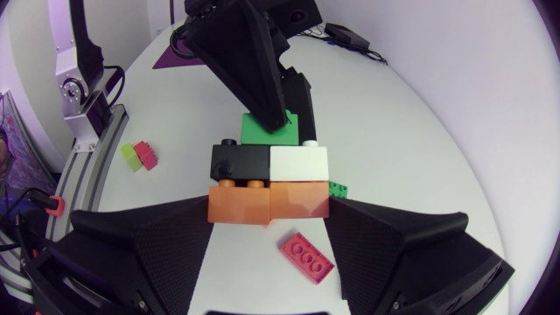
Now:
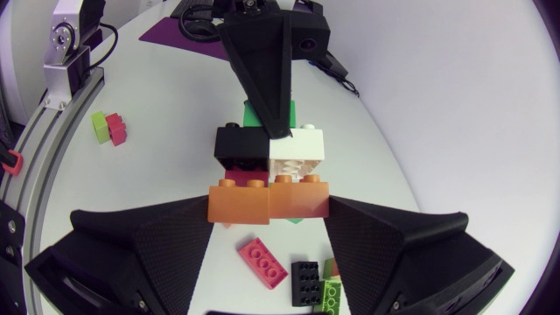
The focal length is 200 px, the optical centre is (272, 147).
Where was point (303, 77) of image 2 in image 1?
[325, 58]
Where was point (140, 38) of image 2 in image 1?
[154, 67]
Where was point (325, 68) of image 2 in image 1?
[346, 44]
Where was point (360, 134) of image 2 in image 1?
[396, 102]
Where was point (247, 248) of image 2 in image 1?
[288, 244]
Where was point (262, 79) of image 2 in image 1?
[240, 72]
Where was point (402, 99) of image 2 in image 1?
[429, 55]
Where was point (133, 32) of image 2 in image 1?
[147, 62]
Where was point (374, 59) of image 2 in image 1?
[391, 22]
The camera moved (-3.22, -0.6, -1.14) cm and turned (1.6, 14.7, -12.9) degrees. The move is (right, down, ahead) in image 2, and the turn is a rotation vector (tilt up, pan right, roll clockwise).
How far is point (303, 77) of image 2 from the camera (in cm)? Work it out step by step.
Same point in image 1: (325, 58)
Lens distortion: too large to triangulate
Depth ≈ 66.4 cm
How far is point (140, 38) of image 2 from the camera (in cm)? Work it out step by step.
Same point in image 1: (154, 67)
Lens distortion: too large to triangulate
Depth ≈ 38.6 cm
